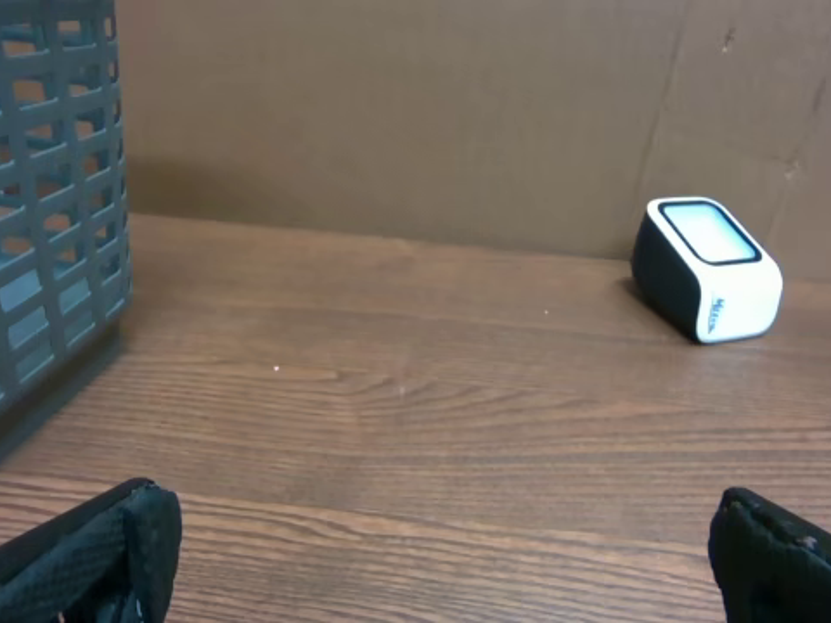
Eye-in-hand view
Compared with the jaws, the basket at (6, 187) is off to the left.
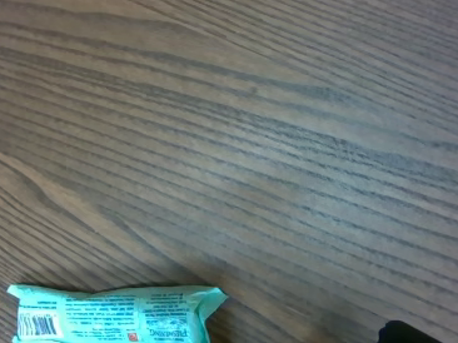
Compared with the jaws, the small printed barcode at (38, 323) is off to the left.
